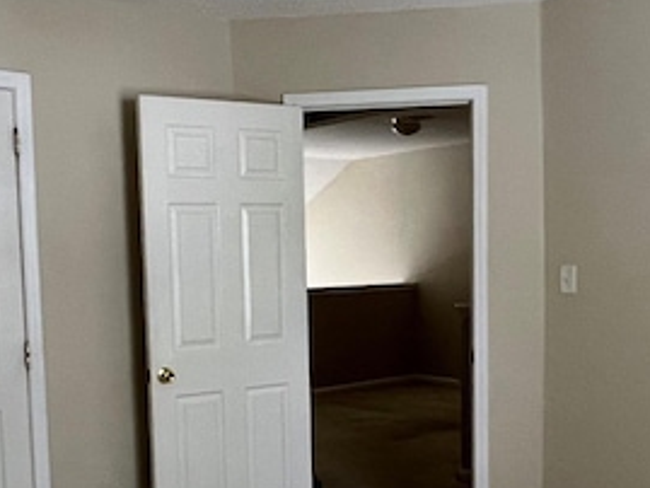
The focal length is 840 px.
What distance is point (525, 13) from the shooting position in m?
3.62

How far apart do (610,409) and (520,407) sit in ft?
1.30

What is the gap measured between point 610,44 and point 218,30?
1.62 meters

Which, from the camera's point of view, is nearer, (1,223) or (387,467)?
(1,223)

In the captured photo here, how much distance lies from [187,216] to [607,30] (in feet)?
5.92

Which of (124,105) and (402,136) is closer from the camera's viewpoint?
(124,105)

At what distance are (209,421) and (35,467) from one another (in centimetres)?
71

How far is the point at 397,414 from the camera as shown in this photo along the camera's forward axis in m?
7.29

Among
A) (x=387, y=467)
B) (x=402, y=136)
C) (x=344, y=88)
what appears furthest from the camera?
(x=402, y=136)

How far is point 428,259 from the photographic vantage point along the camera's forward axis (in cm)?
945

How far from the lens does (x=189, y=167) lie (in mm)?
3444

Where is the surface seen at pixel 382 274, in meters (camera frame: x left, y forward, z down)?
(-0.68, 9.94, 0.38)

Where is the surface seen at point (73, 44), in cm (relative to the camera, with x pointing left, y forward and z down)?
(97, 334, -76)

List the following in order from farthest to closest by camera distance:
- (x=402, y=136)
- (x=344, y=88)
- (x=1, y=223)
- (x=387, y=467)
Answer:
(x=402, y=136), (x=387, y=467), (x=344, y=88), (x=1, y=223)

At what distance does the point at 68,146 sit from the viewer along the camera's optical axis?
10.8ft

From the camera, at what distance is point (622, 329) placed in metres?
3.33

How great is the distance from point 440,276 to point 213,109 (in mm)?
6200

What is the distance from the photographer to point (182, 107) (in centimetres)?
344

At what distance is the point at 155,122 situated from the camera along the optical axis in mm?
3373

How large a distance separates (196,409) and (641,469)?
70.9 inches

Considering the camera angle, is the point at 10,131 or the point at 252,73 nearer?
the point at 10,131

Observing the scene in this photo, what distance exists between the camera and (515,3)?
362cm

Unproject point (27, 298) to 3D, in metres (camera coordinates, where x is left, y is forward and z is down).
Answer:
(1.12, 3.15, 0.21)
